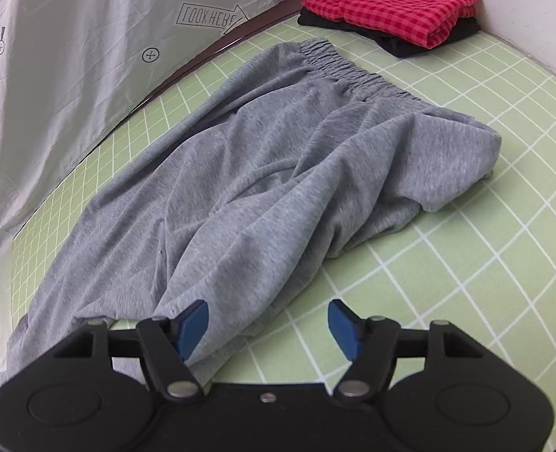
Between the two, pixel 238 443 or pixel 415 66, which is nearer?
pixel 238 443

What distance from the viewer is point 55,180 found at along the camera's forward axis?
0.508 metres

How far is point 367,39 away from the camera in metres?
0.370

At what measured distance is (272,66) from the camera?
353 mm

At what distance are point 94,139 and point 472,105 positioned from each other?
63.6 centimetres

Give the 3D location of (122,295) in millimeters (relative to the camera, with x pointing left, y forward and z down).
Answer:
(157, 262, 69)

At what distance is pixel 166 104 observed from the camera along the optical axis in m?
0.468

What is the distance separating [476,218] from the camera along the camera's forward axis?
0.203m

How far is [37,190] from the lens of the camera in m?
0.494

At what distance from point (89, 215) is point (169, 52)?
12.36 inches

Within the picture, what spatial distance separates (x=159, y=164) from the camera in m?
0.363

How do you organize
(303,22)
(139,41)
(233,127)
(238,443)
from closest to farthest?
(238,443)
(233,127)
(139,41)
(303,22)

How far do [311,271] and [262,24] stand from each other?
1.715 ft

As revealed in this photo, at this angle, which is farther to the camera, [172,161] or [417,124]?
[172,161]

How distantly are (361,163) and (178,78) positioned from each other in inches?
17.85

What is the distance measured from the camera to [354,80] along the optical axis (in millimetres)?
304

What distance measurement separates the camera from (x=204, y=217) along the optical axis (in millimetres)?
289

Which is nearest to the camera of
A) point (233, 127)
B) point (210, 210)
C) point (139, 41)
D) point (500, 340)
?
point (500, 340)

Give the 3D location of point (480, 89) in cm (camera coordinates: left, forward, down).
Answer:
(-24.1, 25.8, -16.3)

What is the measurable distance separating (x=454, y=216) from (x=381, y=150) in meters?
0.084

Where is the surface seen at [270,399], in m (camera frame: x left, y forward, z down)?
(0.001, 0.056, 0.038)

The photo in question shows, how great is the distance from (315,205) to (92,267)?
296mm

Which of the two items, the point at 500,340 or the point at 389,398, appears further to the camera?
the point at 500,340
